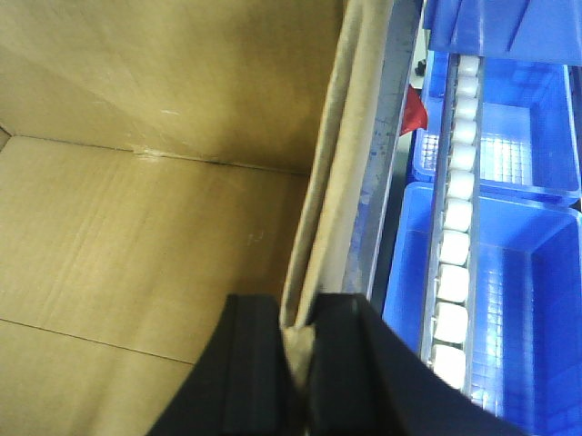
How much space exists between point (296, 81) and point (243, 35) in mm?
40

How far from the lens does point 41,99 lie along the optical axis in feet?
1.100

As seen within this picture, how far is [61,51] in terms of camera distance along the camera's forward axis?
281mm

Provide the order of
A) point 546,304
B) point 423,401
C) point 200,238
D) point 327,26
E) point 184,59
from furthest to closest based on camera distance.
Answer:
point 546,304
point 200,238
point 184,59
point 327,26
point 423,401

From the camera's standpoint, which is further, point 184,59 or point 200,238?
point 200,238

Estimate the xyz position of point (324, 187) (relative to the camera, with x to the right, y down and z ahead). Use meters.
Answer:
(0.009, -0.004, 0.119)

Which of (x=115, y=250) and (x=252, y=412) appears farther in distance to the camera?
(x=115, y=250)

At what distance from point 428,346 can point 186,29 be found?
306mm

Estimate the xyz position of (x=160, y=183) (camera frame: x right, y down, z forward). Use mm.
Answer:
(-103, -16, 356)

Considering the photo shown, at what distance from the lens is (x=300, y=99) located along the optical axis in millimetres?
272

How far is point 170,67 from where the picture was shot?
27.3 centimetres

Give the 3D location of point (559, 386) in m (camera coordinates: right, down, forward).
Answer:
(0.471, 0.322, 0.790)

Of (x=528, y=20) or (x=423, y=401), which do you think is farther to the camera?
(x=528, y=20)

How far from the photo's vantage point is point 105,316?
0.310 meters

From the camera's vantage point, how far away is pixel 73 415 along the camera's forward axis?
0.938ft

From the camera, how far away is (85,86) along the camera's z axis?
30.8cm

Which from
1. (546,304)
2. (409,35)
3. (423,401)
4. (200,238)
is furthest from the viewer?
(546,304)

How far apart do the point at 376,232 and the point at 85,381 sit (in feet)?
0.745

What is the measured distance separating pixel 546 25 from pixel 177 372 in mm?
497

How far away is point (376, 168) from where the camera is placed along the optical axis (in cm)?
36.0

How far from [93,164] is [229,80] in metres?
0.165

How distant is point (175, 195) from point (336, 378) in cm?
28.4

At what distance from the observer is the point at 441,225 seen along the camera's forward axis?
43.3 cm
